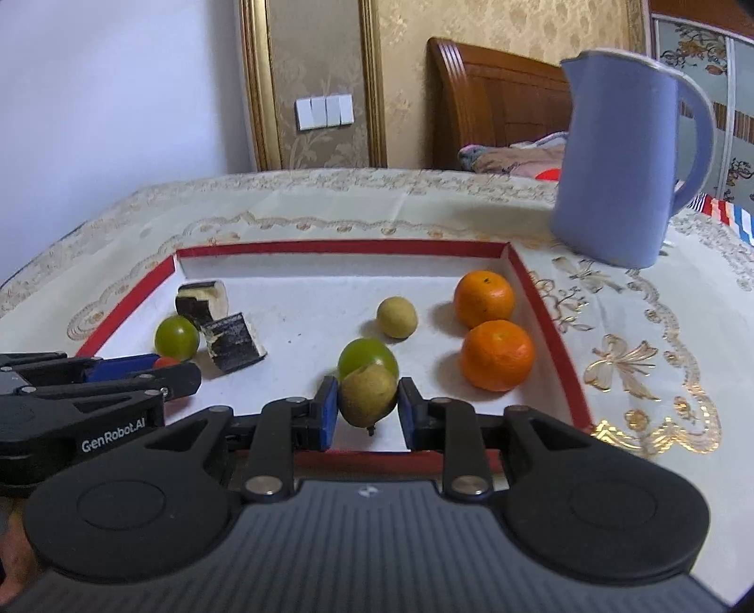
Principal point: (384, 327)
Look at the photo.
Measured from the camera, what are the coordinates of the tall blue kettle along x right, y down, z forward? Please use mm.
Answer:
[258, -106, 282]
